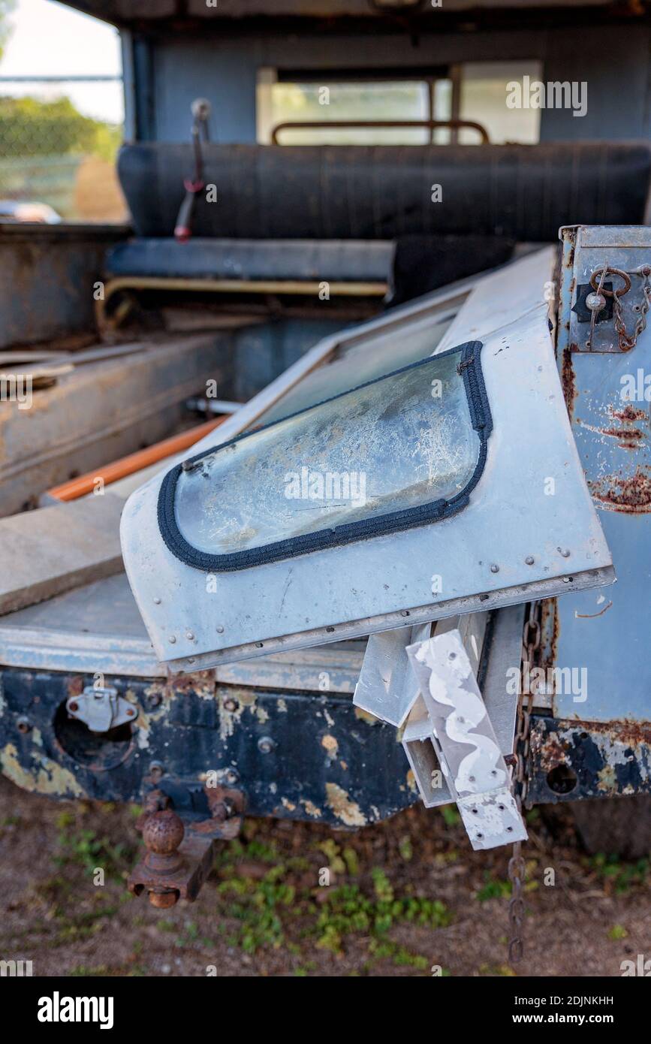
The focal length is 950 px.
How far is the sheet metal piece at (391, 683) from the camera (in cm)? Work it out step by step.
Edge pixels: (424, 624), (395, 728)
Physical size: about 17.5 cm
Apparent size = sqrt((424 - 395)^2 + (728 - 624)^2) = 108 px
Depth = focal length * physical size / apparent size = 950 * 17.5 / 108 = 153.9 cm
